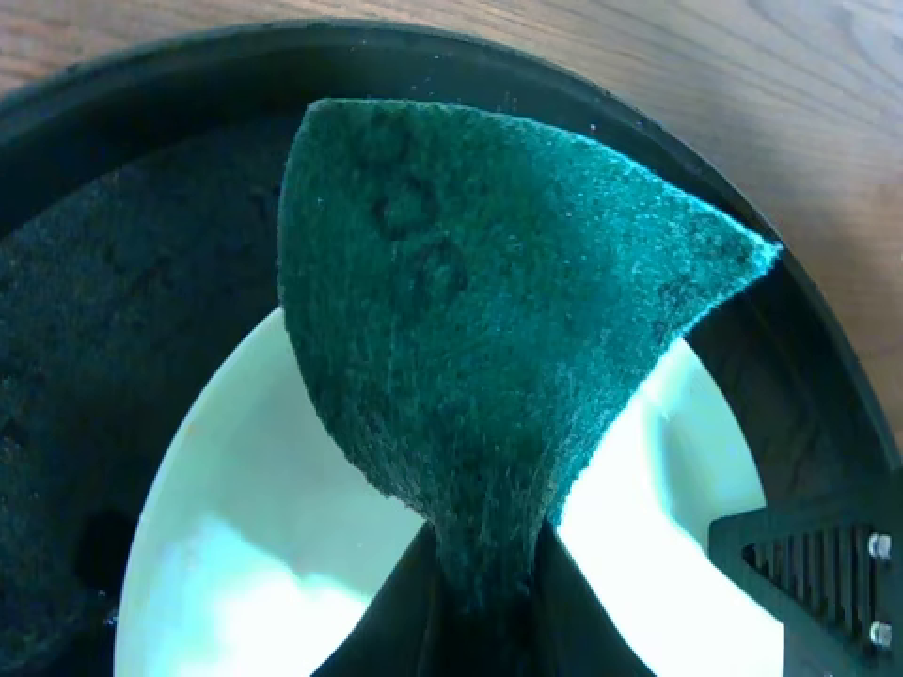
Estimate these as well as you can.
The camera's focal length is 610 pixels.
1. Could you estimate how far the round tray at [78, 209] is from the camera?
Around 14.2 cm
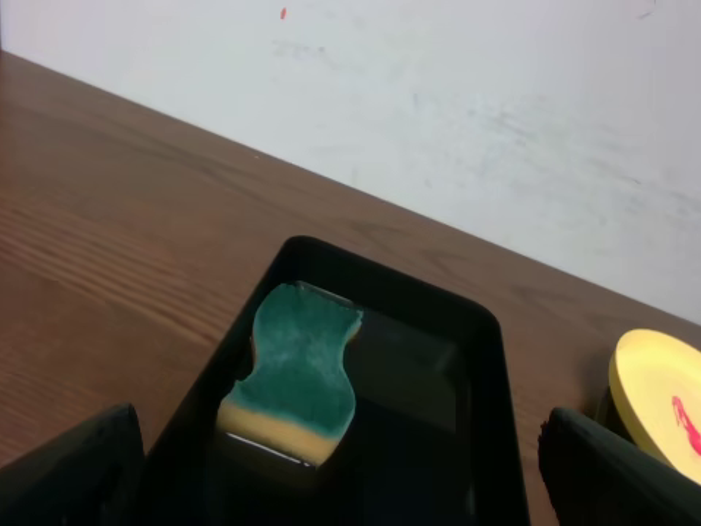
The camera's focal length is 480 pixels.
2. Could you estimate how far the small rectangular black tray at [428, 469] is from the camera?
Around 29.5 cm
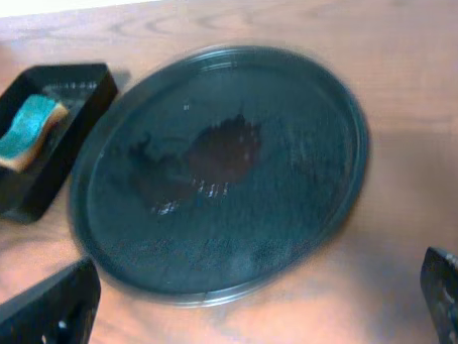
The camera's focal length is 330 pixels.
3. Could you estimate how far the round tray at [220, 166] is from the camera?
Around 38.7 cm
